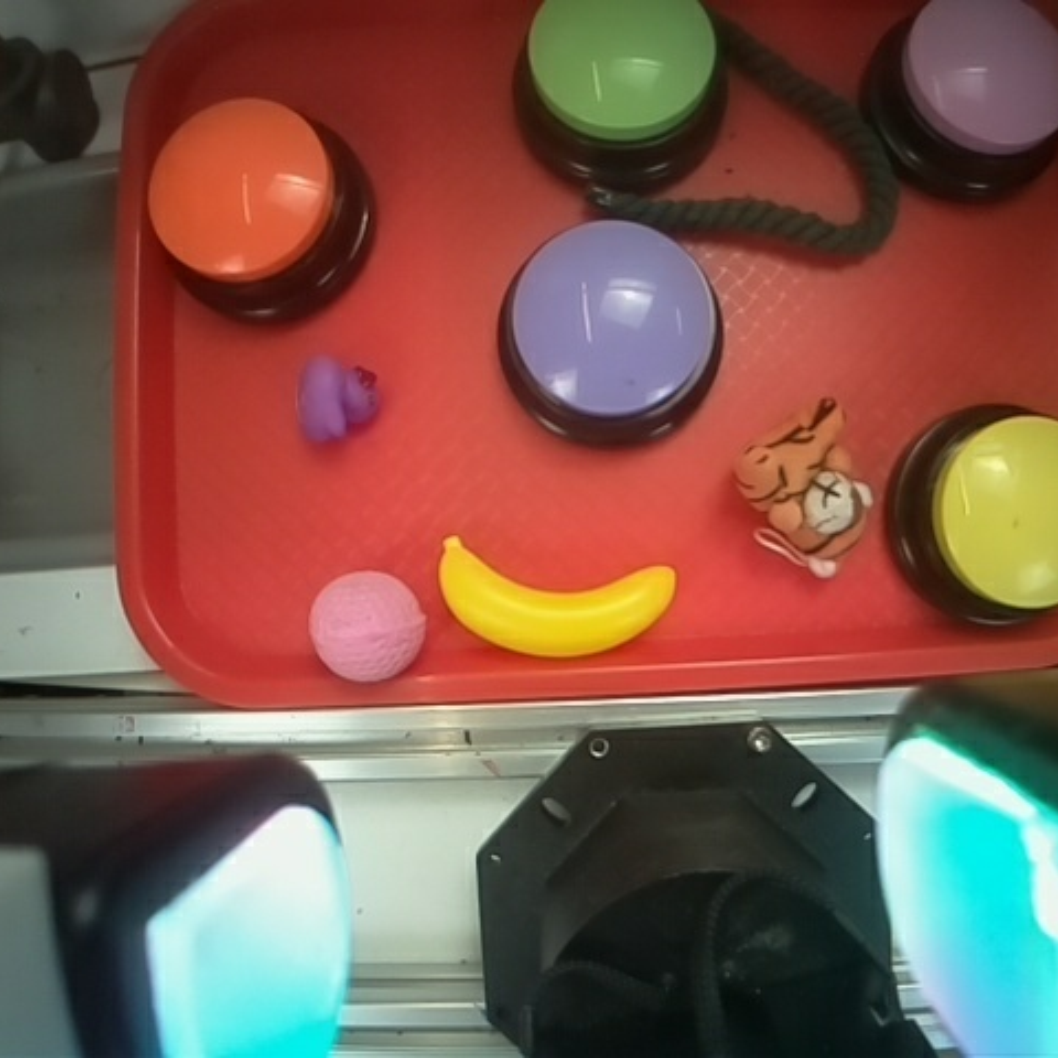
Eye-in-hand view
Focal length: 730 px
Grasp planning: width of the orange button? (in centimeters) 7
